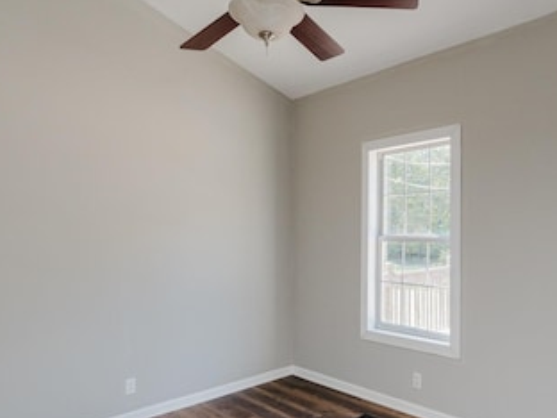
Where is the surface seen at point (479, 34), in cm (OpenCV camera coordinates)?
(141, -120, 293)

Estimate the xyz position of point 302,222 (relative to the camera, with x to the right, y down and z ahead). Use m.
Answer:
(0.29, 0.14, 4.46)

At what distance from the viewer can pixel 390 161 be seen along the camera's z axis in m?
3.82

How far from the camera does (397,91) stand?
11.7 ft

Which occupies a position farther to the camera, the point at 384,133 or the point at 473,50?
the point at 384,133

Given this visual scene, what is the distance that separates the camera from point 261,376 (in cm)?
420

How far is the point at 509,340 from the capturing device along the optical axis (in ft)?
8.77

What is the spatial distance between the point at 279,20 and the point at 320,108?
8.08 ft

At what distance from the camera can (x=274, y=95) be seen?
4476mm

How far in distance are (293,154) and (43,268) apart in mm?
2366

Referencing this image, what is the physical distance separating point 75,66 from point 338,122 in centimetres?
206

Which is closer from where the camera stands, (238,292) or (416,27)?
(416,27)

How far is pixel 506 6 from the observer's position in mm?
2611

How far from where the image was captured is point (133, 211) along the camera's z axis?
360cm

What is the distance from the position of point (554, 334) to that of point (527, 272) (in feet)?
1.35

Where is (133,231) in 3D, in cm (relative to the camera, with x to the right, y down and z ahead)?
(-105, 18, 359)

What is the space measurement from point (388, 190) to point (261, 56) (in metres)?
1.58

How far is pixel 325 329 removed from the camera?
413 cm

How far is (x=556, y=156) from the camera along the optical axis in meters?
2.51

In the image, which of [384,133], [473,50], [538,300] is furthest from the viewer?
[384,133]

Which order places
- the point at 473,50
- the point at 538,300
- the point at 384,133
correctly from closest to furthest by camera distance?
the point at 538,300, the point at 473,50, the point at 384,133

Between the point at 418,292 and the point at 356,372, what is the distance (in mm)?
940
